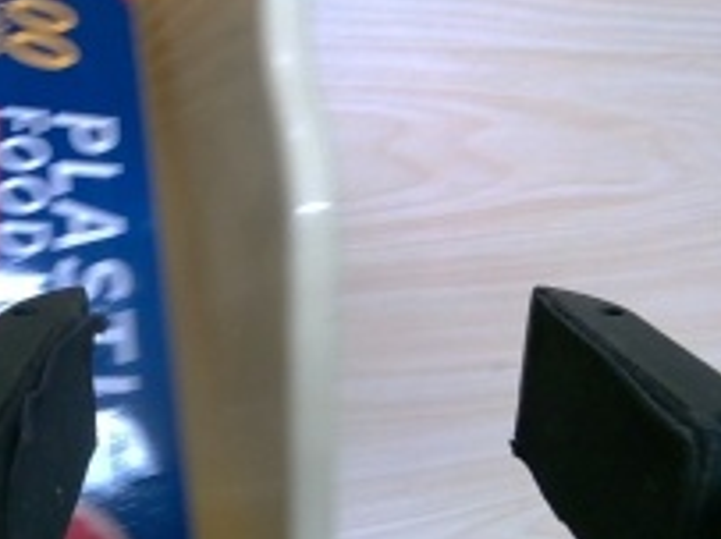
- Tell me how far into the scene the tub wall at (285,225) sits, measured from the camera. Round it. Answer in a sentence.
- The tub wall at (285,225) lies at roughly 15 centimetres from the camera.
- Need depth of the point at (584,129) from the camera. Round it. Answer in a sentence.
- The distance between the camera and the point at (584,129) comes out to 37 centimetres.
- Determine the additional camera distance of the point at (431,221) over the point at (236,271). Round it. Answer in a sentence.
- Taking the point at (236,271) as the reference, the point at (431,221) is farther away by 18 centimetres.
